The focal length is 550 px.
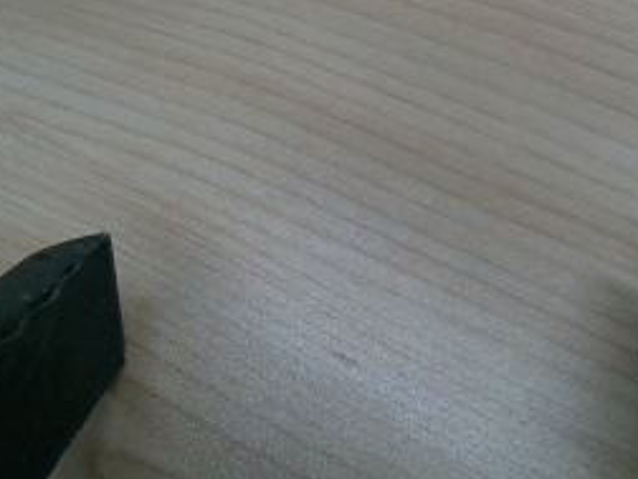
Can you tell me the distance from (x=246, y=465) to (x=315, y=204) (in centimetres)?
4.9

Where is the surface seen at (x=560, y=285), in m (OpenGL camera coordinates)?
(0.045, -0.008, -0.100)

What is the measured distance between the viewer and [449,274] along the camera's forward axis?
0.10 m

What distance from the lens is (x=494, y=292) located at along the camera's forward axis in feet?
0.33

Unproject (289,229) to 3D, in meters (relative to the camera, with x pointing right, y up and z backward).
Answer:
(-0.006, 0.002, -0.107)

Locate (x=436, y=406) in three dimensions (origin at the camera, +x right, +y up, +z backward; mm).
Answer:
(20, -28, -93)

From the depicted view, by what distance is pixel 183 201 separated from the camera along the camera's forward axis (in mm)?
111

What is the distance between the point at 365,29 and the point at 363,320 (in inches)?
2.78

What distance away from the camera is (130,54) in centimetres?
12.7

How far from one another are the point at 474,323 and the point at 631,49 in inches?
3.07

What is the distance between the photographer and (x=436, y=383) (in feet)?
0.31

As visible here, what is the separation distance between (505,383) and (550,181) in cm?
4.2

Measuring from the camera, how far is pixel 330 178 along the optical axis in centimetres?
11.2

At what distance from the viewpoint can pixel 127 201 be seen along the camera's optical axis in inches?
4.38

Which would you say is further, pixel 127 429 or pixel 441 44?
pixel 441 44

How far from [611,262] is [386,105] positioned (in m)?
0.06

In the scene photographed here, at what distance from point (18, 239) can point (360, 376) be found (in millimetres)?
71

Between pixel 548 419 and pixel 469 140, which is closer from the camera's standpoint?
pixel 548 419

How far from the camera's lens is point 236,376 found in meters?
0.10

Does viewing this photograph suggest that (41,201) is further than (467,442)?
Yes

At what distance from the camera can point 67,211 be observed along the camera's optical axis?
111mm
